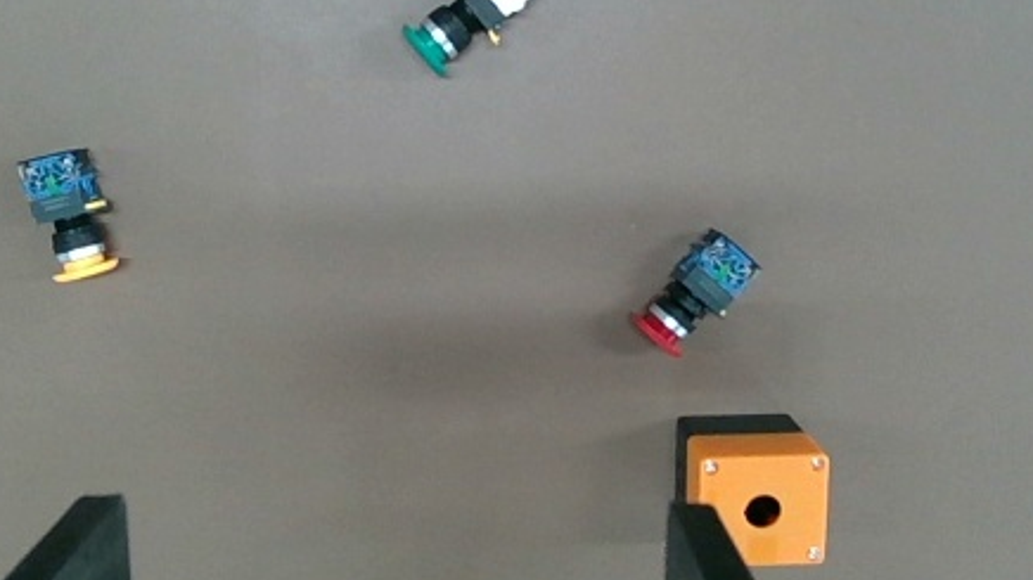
The orange box at (752, 467) has a depth from the camera of 54.5 cm.
For the orange box at (752, 467), the width is 8.8 cm.
